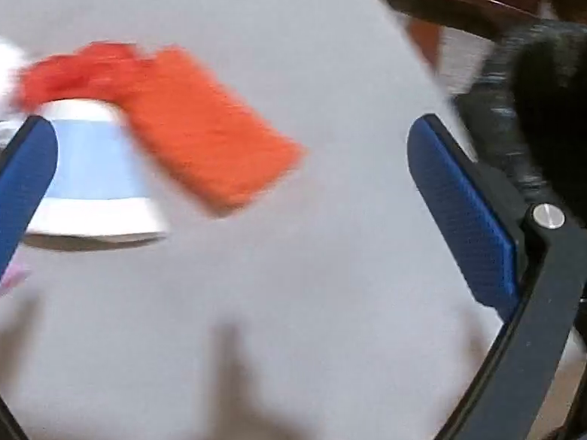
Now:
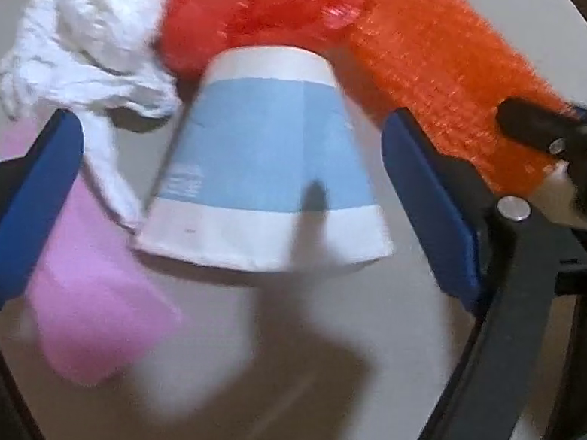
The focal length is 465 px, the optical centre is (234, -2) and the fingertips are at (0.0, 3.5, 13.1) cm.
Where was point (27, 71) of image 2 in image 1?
out of view
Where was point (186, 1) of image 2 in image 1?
[27, 72]
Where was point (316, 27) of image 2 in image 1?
[98, 85]
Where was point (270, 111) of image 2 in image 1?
[69, 139]
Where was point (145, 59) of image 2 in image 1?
[7, 111]
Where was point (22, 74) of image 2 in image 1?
out of view
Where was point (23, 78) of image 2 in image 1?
out of view
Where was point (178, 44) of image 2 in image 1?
[21, 100]
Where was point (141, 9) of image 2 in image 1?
[0, 80]
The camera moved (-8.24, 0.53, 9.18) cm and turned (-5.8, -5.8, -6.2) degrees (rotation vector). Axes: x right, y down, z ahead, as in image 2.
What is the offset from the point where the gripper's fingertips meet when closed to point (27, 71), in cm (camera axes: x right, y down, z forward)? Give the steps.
Match in image 1: out of view, so can't triangulate
Estimated depth ≈ 15.0 cm
Right of the camera ≈ -7.3 cm
Down from the camera ≈ 2.6 cm
From the fingertips = (right, down, depth) - fingertips = (-7.3, 2.6, 15.0) - (0.0, 3.5, 13.1) = (-7.3, -0.9, 1.9) cm
If I closed now, would that point be between the fingertips? no
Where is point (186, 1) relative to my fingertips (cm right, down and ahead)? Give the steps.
Match in image 1: (27, 72)
Lens distortion: too large to triangulate
Estimated depth ≈ 18.8 cm
Right of the camera = (x - centre x) × depth / focal length = (186 - 234) × 18.8 / 465 = -1.9 cm
Down from the camera = (y - centre y) × depth / focal length = (1 - (-2)) × 18.8 / 465 = 0.1 cm
From the fingertips = (right, down, depth) - fingertips = (-1.9, 0.1, 18.8) - (0.0, 3.5, 13.1) = (-1.9, -3.4, 5.7) cm
If I closed now, would that point be between the fingertips? no
